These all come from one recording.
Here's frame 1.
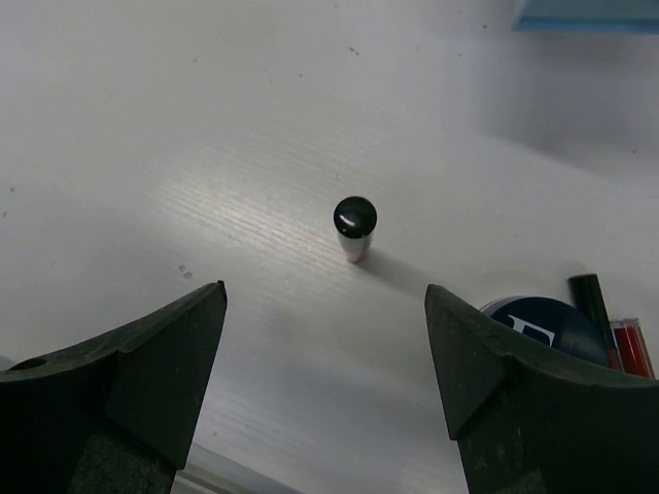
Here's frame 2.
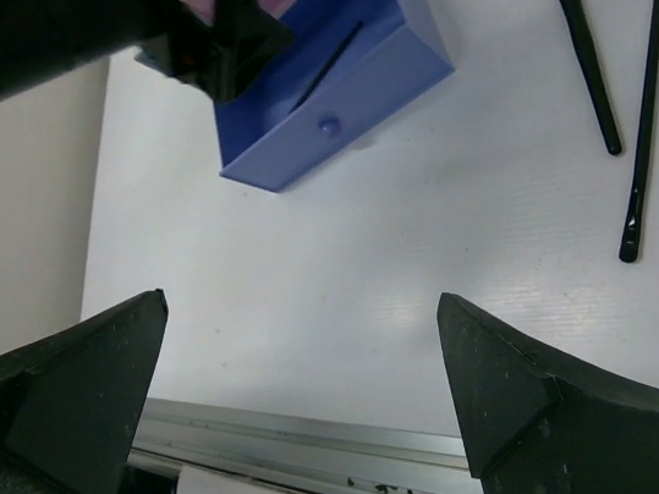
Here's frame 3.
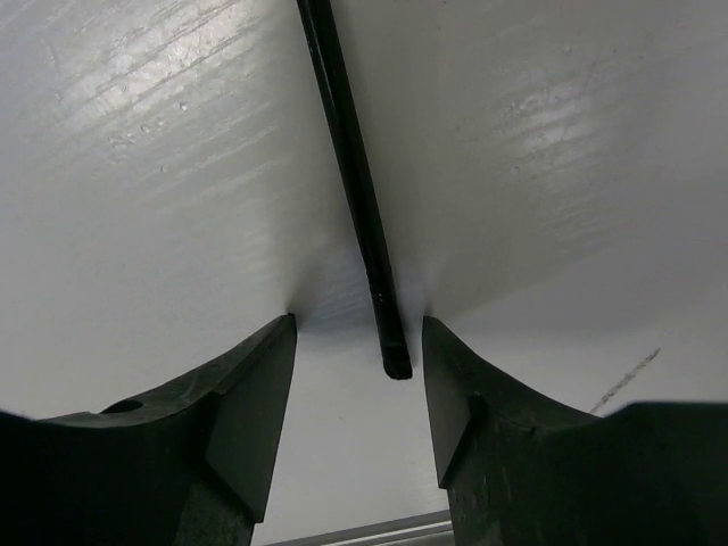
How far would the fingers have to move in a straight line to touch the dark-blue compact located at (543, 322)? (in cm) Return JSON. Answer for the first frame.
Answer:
{"result_cm": 11.2}
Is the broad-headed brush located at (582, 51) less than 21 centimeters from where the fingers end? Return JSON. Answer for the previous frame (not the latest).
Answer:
{"result": false}
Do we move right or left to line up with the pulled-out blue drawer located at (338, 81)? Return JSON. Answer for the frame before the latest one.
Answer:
{"result": "right"}
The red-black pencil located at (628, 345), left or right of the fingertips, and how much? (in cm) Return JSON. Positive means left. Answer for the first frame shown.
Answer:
{"left_cm": -15.6}
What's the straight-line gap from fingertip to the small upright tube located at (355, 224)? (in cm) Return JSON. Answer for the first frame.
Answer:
{"result_cm": 3.7}
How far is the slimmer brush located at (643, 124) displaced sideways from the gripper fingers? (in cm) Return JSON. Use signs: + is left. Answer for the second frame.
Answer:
{"left_cm": -20.6}
